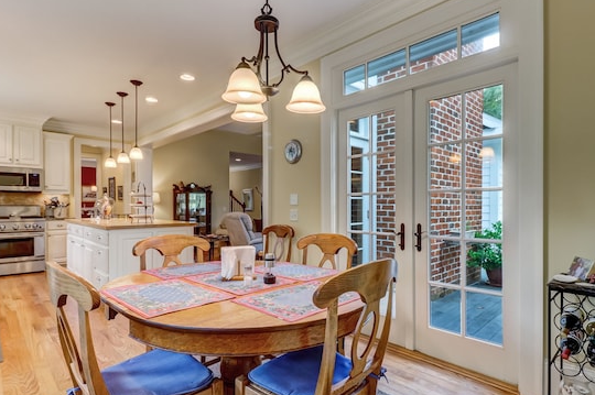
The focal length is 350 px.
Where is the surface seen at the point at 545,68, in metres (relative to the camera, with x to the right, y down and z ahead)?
(1.42, -0.74, 1.95)

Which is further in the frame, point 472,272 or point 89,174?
point 89,174

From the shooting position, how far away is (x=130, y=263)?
13.1 feet

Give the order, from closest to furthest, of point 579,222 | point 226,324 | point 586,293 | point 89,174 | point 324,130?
1. point 226,324
2. point 586,293
3. point 579,222
4. point 324,130
5. point 89,174

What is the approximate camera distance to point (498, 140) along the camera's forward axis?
88.0 inches

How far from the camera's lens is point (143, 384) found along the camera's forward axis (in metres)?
1.33

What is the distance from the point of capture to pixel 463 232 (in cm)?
239

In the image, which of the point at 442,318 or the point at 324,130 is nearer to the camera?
the point at 442,318

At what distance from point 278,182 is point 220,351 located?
2649 millimetres

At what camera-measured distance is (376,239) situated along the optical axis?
2.93m

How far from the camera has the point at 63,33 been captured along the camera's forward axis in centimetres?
321

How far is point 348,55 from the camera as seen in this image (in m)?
3.04

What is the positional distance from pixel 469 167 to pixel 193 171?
6.49m

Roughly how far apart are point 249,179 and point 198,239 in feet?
34.2

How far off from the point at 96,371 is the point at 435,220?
2.22 m

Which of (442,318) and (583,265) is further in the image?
(442,318)

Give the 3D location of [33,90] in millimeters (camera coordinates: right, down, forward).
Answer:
(-3534, -1431, 4774)

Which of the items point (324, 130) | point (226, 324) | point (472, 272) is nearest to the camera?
point (226, 324)

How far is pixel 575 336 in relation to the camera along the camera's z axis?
163 centimetres

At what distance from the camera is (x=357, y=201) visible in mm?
3073

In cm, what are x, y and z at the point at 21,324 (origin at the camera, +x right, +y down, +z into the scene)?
(-269, 124, 344)

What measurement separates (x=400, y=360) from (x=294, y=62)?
2915mm

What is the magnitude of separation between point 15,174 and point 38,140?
68cm
